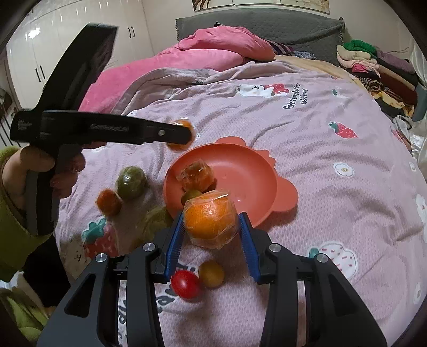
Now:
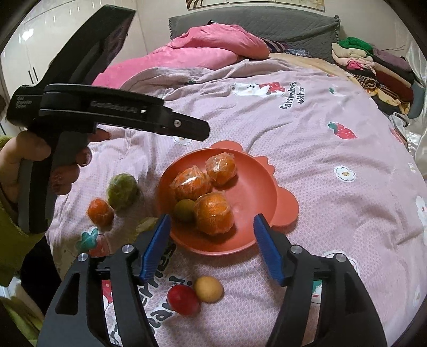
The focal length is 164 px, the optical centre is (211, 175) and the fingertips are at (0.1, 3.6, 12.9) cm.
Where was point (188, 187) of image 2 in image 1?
[193, 178]
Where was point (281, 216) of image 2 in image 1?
[279, 205]
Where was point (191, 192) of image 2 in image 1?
[196, 182]
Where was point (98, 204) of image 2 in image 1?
[107, 195]
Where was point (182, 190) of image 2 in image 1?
[187, 181]
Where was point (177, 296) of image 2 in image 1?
[180, 282]
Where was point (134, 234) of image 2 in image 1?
[143, 221]
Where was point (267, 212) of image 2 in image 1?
[266, 202]
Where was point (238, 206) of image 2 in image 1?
[241, 196]
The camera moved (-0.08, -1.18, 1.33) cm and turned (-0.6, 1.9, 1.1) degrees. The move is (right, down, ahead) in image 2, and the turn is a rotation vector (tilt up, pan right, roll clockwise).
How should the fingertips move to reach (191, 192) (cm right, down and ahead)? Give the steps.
Same point in image 1: (196, 182)
Lens distortion: small
With the camera's turn undone = (196, 182) rotated by (0.6, -1.9, -1.1) degrees = (191, 181)
Disparity in y = 181 - 192 = -11 px
Pixels from centre = 181 - 175 = 6 px
Depth = (focal length · move down - pixels from centre · move ahead) / disparity = (164 · (-1.18) - 6 · 1.33) / (-11) = (-193.52 - 7.98) / (-11) = -201.5 / (-11) = 18.3 cm
Right of the camera = (x - centre x) · depth / focal length = (191 - 211) · 18.3 / 164 = -2.2 cm
Down from the camera = (y - centre y) · depth / focal length = (192 - 175) · 18.3 / 164 = 1.9 cm
From the fingertips = (right, down, depth) - fingertips = (-2.2, 1.9, 18.3) - (0.1, 3.6, 12.9) = (-2.3, -1.7, 5.4) cm
If I closed now, would that point be between the fingertips? no
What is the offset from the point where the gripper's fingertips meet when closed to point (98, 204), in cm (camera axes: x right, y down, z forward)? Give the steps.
Same point in image 1: (107, 195)
Lens distortion: too large to triangulate
Estimated depth ≈ 18.2 cm
Right of the camera ≈ -15.3 cm
Down from the camera ≈ 3.9 cm
From the fingertips = (right, down, depth) - fingertips = (-15.3, 3.9, 18.2) - (0.1, 3.6, 12.9) = (-15.4, 0.3, 5.3) cm
If I closed now, would that point be between the fingertips? no
